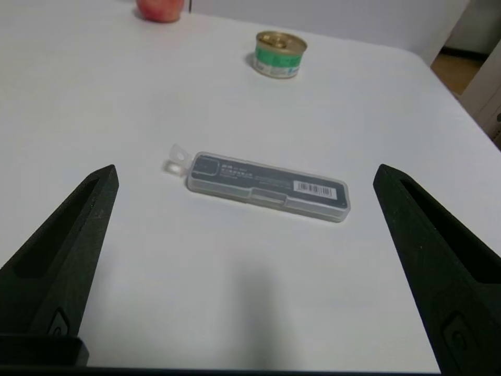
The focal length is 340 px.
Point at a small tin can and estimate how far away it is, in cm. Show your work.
Location: (280, 54)
Opposite edges: (255, 49), (300, 60)
Span in the image = sqrt((300 - 255)^2 + (60 - 49)^2) = 46 px
True span: about 5.9 cm
Distance = focal length * true span / span in the image = 340 * 5.9 / 46 = 43.6 cm
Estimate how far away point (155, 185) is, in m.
0.28
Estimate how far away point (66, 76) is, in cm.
37.8
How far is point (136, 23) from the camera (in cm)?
51.8
